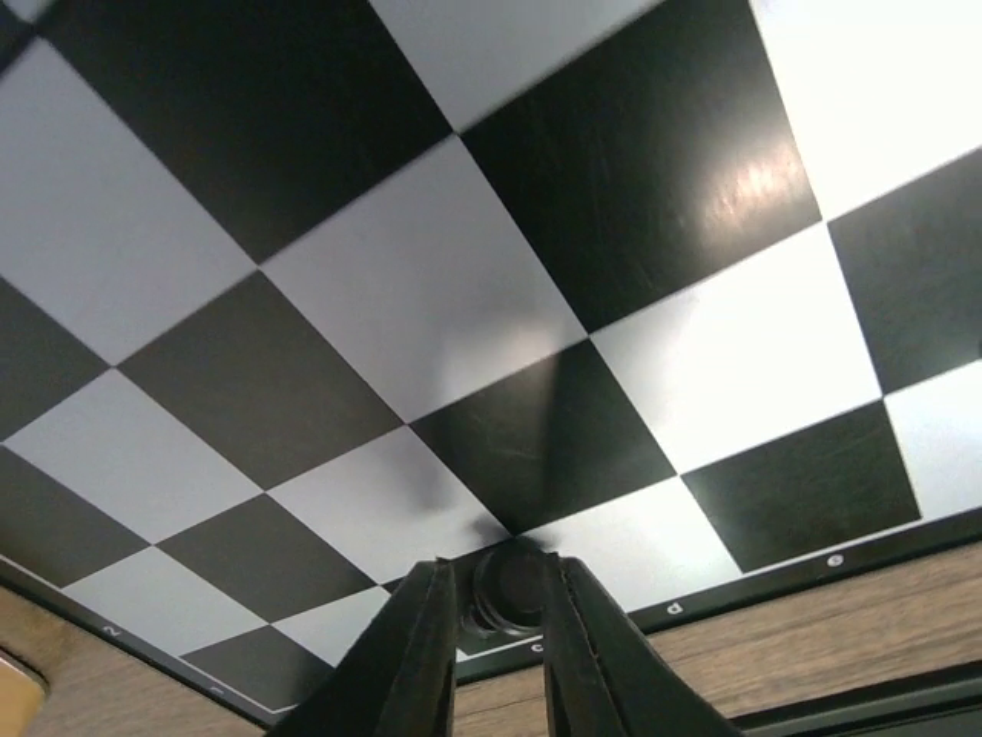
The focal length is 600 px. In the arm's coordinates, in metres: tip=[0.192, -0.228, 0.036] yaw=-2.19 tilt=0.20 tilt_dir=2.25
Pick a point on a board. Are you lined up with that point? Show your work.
Board: pixel (461, 307)
Where the gripper would land: (504, 521)
Offset right in the image ≈ -0.006 m
Offset up in the image ≈ 0.044 m
Image right, in the arm's axes = (cos(yaw), sin(yaw)) = (cos(-2.19), sin(-2.19)) = (-0.580, -0.814)
Image up, in the arm's axes = (-sin(yaw), cos(yaw)) = (0.814, -0.580)
Move = offset right * image right + offset up * image up = -0.006 * (-0.580, -0.814) + 0.044 * (0.814, -0.580) = (0.039, -0.021) m
Target = tip + move = (0.192, -0.228) + (0.039, -0.021) = (0.231, -0.249) m
Length of the move = sqrt(0.039^2 + (-0.021)^2) = 0.044 m
Lined up (within 0.02 m)? 0.044 >= 0.02, so no
